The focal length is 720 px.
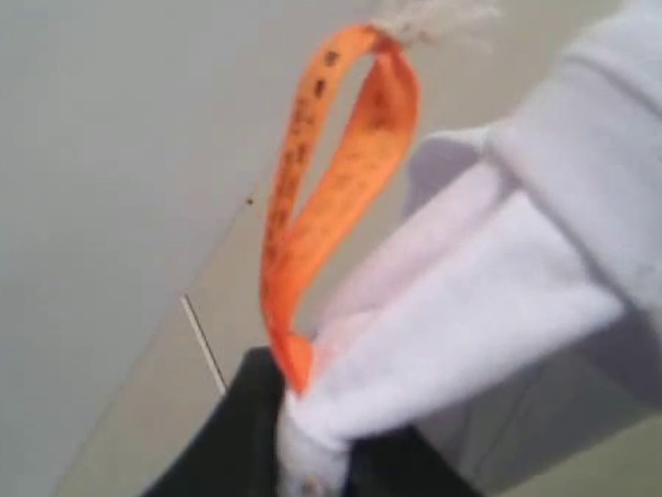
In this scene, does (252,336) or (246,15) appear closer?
(246,15)

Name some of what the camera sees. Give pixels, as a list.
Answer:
- orange neck tag (328,183)
- ribbed collar (656,154)

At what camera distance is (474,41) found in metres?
0.47

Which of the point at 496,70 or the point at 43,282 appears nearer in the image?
the point at 496,70

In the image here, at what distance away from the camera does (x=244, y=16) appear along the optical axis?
48.5cm

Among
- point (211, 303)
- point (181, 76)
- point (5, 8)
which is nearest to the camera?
point (5, 8)

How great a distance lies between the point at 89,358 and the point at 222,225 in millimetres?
180

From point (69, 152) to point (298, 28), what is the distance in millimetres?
185

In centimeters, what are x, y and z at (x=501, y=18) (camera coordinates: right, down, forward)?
(10.9, -14.8, 46.0)

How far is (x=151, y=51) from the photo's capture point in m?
0.47

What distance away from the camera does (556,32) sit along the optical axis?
1.416 feet

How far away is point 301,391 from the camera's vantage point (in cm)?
9.3

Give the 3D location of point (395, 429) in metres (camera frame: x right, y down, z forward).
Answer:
(0.008, 0.022, 0.091)

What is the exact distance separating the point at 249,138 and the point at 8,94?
0.19m

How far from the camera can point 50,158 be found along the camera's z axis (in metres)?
0.48

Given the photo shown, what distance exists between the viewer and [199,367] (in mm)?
649

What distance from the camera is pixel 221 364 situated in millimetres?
625

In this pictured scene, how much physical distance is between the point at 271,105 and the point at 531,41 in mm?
204
